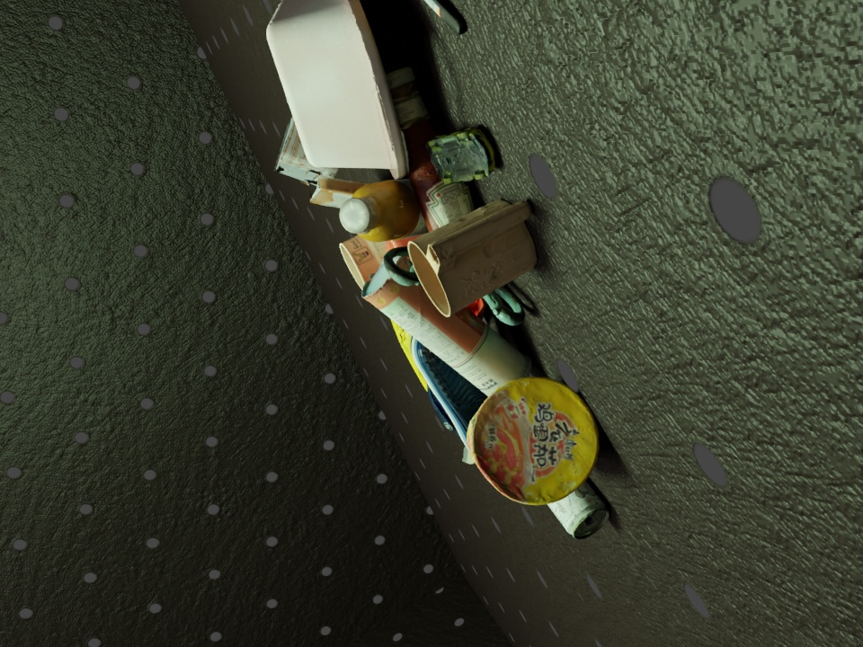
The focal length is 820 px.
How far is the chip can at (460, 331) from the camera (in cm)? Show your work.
Edges: (375, 272), (513, 380)
Actual size across the line of sight ≈ 20.8 cm
Size in the image = √((513 - 375)² + (380 - 272)²) = 175 px
Depth = focal length · actual size / size in the image = 820 · 20.8 / 175 = 97.5 cm
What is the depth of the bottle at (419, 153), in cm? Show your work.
Edges: (398, 69), (453, 221)
Actual size across the line of sight ≈ 17.4 cm
Size in the image = √((453 - 398)² + (221 - 69)²) = 162 px
Depth = focal length · actual size / size in the image = 820 · 17.4 / 162 = 88.1 cm
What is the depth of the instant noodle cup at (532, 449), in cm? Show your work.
Edges: (467, 441), (599, 441)
Actual size across the line of sight ≈ 15.1 cm
Size in the image = 599 - 467 = 132 px
Depth = focal length · actual size / size in the image = 820 · 15.1 / 132 = 93.8 cm
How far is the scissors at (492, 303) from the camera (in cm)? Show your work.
Edges: (377, 273), (535, 311)
Actual size across the line of sight ≈ 17.9 cm
Size in the image = √((535 - 377)² + (311 - 273)²) = 163 px
Depth = focal length · actual size / size in the image = 820 · 17.9 / 163 = 90.0 cm
